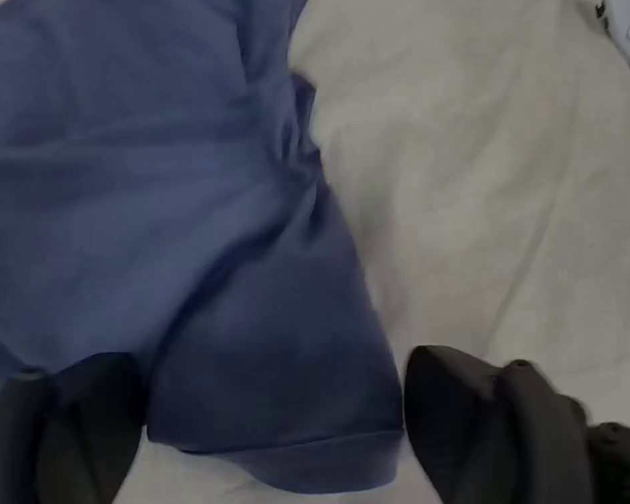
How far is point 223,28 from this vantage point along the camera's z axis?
7.33 inches

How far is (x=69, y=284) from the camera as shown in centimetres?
17.1

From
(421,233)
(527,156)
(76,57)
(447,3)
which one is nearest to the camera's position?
(421,233)

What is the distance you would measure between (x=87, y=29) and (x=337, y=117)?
181 millimetres

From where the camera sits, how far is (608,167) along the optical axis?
182 mm

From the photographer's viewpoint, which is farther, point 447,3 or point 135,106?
point 447,3

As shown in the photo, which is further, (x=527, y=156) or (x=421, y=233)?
(x=527, y=156)

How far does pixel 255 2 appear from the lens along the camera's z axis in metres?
0.19

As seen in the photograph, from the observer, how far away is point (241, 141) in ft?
0.69

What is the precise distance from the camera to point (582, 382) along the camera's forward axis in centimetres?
13.3

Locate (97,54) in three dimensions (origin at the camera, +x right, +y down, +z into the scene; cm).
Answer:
(-15.0, -13.2, 20.9)

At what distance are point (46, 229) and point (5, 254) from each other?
3.1 cm

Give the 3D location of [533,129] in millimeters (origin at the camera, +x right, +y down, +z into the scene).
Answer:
(128, -65, 191)

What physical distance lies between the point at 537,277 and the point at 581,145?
0.327 ft

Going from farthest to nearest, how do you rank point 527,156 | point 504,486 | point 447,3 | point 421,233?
point 447,3 > point 527,156 > point 421,233 > point 504,486

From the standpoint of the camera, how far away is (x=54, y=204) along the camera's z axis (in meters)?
0.19

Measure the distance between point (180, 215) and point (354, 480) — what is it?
0.494 feet

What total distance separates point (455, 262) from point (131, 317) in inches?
5.84

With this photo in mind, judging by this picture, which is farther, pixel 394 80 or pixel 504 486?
pixel 394 80

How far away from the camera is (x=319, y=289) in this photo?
173 millimetres

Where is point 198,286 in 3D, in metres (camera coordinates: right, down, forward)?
(-0.054, 0.018, 0.176)

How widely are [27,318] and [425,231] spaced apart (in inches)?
7.94

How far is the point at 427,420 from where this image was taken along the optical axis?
0.12 m
